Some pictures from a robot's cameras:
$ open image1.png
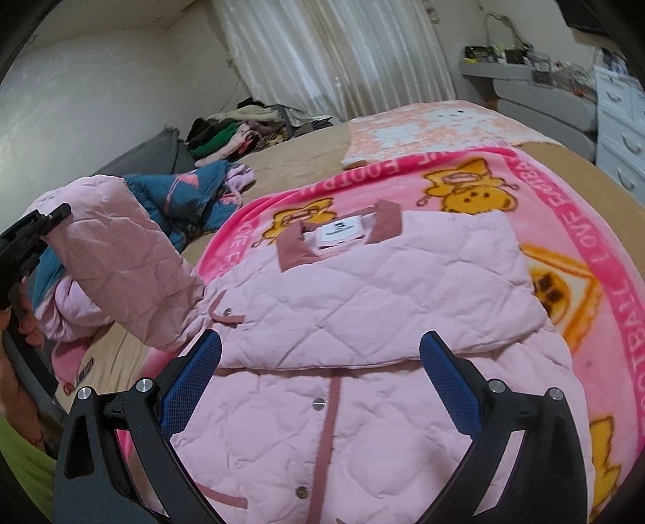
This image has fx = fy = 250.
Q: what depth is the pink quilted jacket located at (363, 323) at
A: 0.248 metres
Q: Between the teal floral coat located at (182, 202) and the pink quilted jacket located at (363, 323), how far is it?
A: 0.768 metres
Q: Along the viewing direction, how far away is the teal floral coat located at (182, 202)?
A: 0.738 metres
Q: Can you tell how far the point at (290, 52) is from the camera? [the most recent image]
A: 1.816 metres
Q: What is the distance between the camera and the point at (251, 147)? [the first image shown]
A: 1.851 metres
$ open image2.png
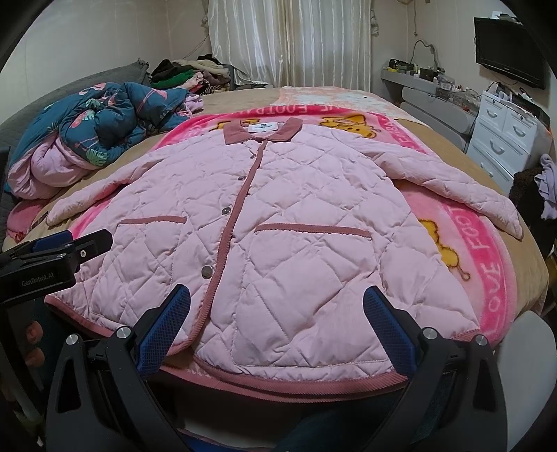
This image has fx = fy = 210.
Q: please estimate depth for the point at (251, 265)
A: 0.224 metres
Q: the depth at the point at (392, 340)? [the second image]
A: 0.073 metres
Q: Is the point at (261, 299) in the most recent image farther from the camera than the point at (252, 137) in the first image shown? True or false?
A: False
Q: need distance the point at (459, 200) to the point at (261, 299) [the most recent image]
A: 0.410 metres
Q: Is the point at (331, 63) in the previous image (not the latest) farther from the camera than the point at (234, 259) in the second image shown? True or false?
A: True
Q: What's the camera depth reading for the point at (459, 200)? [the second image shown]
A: 0.306 metres
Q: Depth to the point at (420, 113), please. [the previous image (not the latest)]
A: 1.063 metres
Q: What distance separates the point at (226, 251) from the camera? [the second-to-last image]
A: 0.627 metres
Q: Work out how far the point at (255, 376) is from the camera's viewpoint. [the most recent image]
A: 0.160 metres
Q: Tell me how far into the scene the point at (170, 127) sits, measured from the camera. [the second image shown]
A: 0.825 metres
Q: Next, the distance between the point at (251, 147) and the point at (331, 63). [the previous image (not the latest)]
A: 1.222 metres
